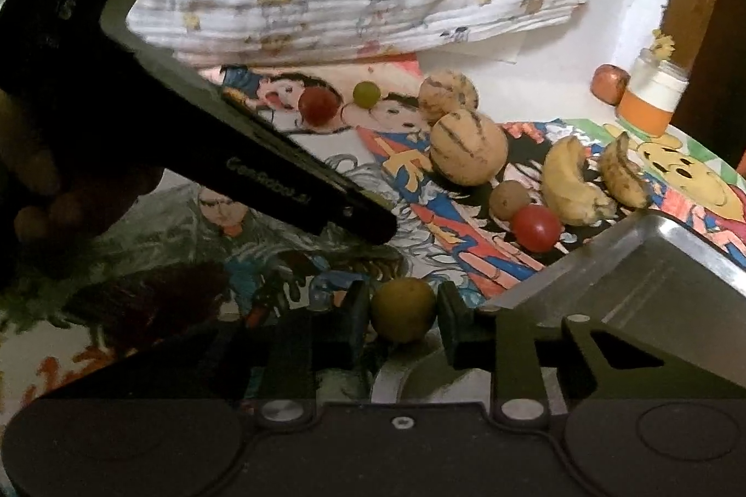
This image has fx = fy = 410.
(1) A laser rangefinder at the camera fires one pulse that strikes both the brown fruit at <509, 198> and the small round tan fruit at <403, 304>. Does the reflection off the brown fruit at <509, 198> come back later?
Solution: yes
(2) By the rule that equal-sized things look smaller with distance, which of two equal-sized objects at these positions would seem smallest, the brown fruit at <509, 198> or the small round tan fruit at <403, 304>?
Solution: the brown fruit
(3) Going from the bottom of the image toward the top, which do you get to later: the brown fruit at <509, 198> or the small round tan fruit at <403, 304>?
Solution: the brown fruit
